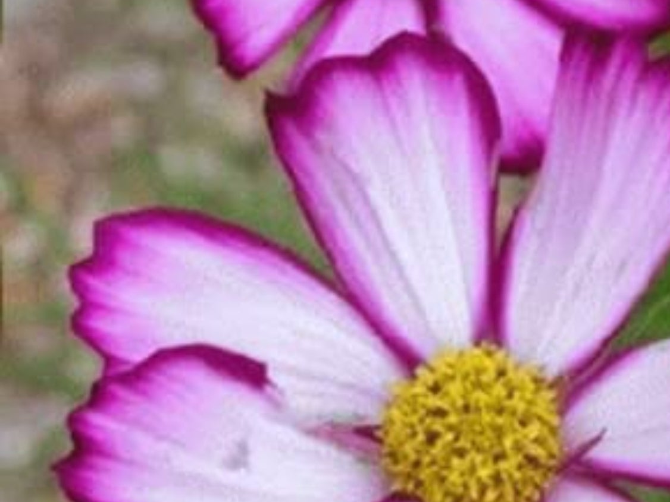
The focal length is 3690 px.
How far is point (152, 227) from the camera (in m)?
0.334
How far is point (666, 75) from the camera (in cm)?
33.8
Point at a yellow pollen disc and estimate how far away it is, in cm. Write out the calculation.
Pixel: (472, 435)
Endpoints: (382, 435), (560, 435)
Apparent span = 560 - 382 = 178 px
Real span ≈ 1.7 cm
Distance from the camera = focal length × real span / apparent span = 3690 × 1.7 / 178 = 35.2 cm
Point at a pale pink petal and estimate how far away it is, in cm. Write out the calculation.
Pixel: (606, 197)
Endpoints: (536, 363), (666, 58)
Apparent span = √((666 - 536)² + (363 - 58)²) = 332 px
Real span ≈ 3.1 cm
Distance from the camera = focal length × real span / apparent span = 3690 × 3.1 / 332 = 34.5 cm
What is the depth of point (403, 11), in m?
0.396
